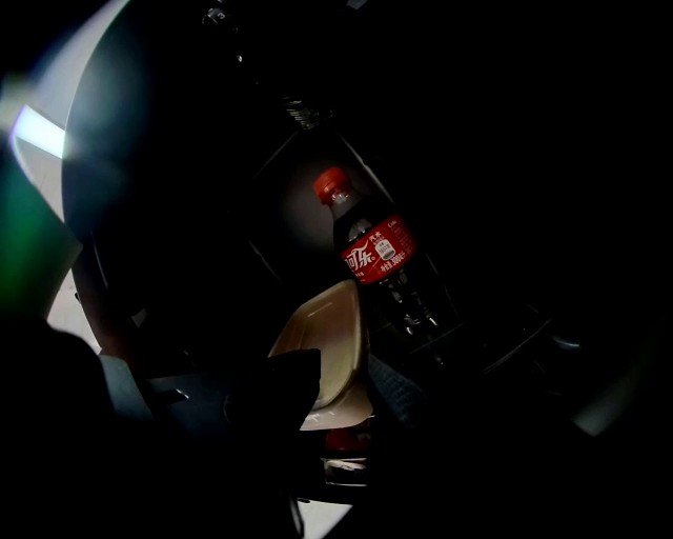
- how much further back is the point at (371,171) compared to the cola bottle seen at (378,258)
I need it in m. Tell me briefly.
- It's 0.138m deeper.
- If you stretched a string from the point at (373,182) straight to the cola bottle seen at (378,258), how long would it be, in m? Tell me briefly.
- About 0.213m, straight-line.
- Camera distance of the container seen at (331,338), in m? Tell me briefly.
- The depth is 0.144m.
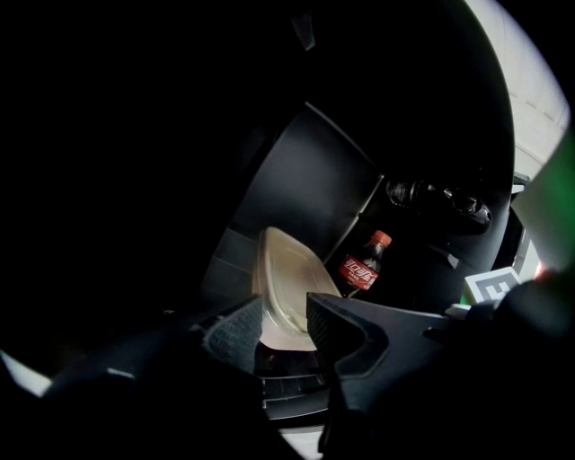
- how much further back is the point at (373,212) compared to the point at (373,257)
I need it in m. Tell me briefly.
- It's 0.132m deeper.
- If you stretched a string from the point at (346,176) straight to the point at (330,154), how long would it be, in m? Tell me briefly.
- About 0.072m, straight-line.
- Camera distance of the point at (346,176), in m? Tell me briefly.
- The depth is 0.324m.
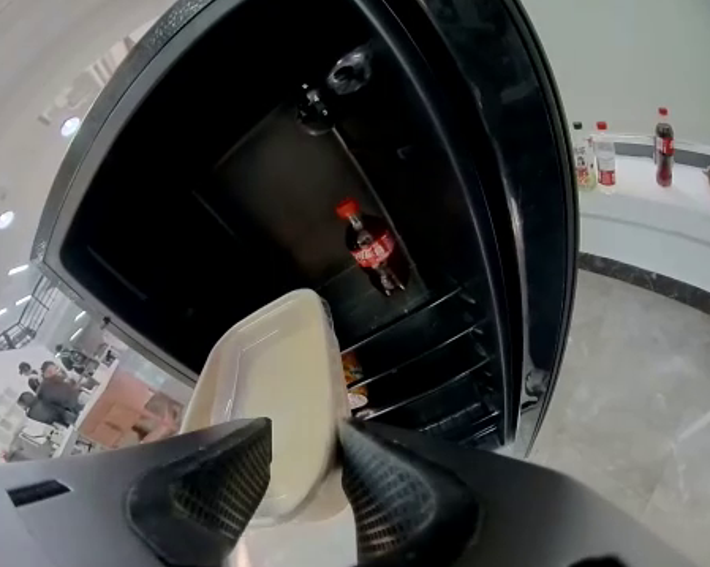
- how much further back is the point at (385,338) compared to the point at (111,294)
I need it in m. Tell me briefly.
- It's 0.231m deeper.
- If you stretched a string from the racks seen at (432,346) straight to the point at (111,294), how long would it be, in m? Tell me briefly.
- About 0.455m, straight-line.
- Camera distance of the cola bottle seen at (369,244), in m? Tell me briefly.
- The depth is 0.342m.
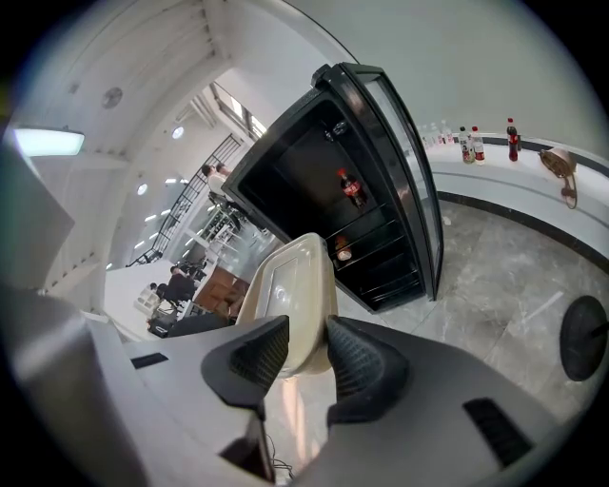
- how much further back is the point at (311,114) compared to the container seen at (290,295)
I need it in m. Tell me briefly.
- It's 0.090m deeper.
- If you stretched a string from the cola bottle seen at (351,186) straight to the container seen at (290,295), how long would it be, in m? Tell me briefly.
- About 0.456m, straight-line.
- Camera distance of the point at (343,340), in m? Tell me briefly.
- The depth is 0.086m.
